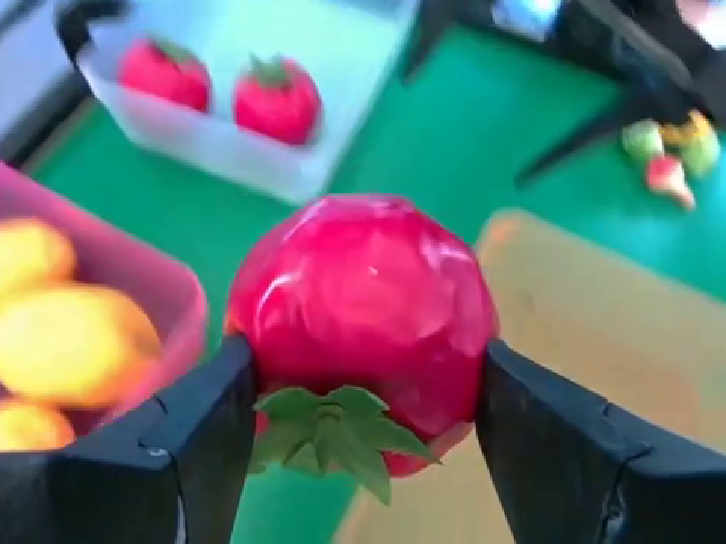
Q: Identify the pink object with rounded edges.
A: A container holding orange-yellow fruit
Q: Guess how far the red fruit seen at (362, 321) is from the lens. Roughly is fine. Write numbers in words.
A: nine centimetres
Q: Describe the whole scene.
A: A dark two-fingered gripper holds a shiny red artificial fruit with green leaves above a green surface. Around it are a white container with more red fruit, a pink container of orange-yellow fruit, and a flat tan board. Part of some black equipment and a few small colorful items are blurred in the background.
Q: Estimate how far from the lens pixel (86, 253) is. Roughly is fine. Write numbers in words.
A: thirty centimetres
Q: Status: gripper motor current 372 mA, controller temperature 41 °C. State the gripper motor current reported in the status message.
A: 372 mA
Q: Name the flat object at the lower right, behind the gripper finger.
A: A tan board
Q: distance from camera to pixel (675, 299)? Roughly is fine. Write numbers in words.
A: thirty centimetres
